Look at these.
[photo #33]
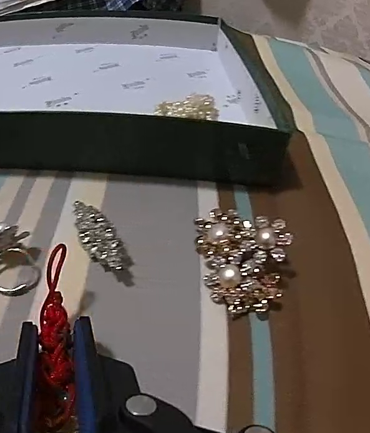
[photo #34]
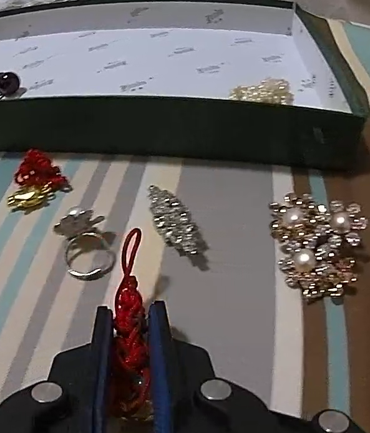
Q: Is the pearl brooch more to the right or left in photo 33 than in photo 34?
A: Left.
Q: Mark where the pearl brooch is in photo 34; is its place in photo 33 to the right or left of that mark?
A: Left.
